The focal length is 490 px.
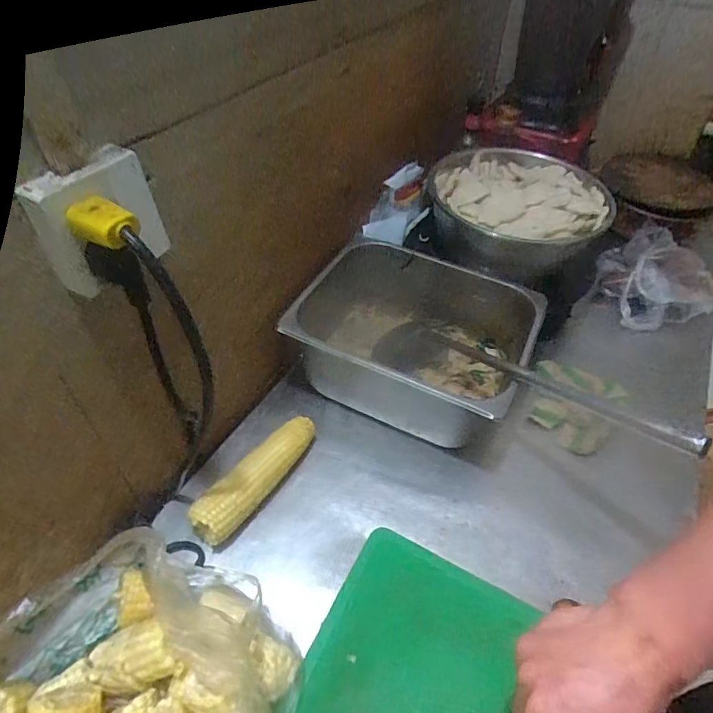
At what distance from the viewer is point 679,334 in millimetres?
884

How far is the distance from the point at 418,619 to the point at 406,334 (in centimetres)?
44.7

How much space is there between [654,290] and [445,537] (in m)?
0.563

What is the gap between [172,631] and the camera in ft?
1.374

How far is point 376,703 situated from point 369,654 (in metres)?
0.044

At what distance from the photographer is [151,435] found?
0.625 m

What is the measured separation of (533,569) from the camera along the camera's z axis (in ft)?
1.973

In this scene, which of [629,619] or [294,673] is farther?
[294,673]

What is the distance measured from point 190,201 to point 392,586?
1.770 ft

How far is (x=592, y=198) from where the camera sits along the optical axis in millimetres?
784

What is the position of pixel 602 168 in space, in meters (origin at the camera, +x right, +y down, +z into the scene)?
(0.549, -0.420, 1.090)

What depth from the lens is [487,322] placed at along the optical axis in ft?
2.615

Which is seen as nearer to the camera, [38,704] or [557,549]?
[38,704]

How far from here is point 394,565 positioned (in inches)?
22.61

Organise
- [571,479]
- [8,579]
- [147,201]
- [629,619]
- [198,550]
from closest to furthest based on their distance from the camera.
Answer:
[629,619] < [147,201] < [8,579] < [198,550] < [571,479]

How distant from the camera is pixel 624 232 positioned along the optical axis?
92.7cm

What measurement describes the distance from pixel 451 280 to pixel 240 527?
18.38 inches

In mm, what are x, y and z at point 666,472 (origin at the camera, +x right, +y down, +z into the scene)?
(424, 158, 667)

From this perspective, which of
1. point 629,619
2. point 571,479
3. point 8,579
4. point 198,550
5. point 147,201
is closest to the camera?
point 629,619

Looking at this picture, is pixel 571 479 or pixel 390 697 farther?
pixel 571 479

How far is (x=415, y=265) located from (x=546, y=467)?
13.96 inches

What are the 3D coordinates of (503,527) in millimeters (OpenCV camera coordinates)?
(190, 222, 634)

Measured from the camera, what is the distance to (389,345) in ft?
2.826
